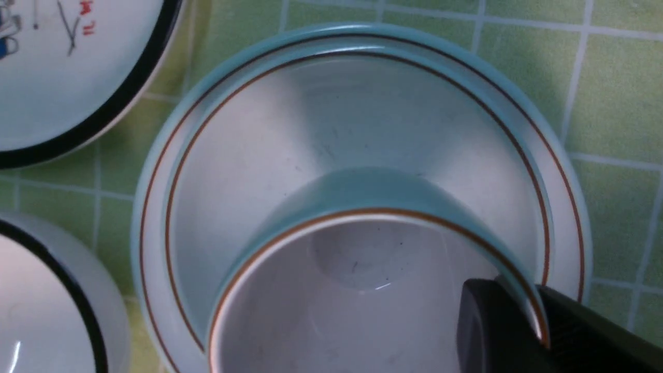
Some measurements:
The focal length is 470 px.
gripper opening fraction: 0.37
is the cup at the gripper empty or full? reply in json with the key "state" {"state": "empty"}
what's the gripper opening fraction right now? it's 0.37
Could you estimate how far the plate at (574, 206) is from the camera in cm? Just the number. 16.8
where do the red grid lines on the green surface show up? the grid lines on the green surface are whitish, not red.
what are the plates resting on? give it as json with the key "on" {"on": "green surface with a grid pattern"}
